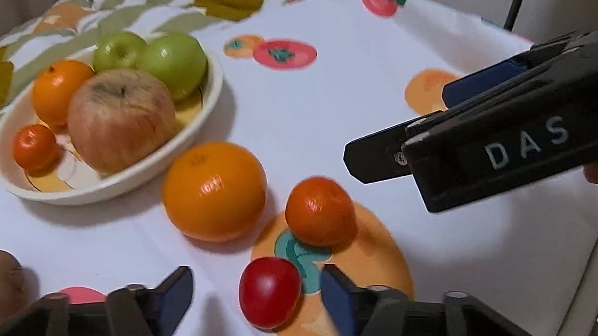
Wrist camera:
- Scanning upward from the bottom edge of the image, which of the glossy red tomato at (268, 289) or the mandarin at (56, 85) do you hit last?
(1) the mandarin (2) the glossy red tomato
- 1
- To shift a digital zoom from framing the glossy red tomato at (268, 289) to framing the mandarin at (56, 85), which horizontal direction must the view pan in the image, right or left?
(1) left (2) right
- 1
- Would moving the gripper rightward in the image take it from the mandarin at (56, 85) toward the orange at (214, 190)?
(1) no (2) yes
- 2
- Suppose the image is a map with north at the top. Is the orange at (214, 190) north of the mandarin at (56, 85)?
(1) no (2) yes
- 1
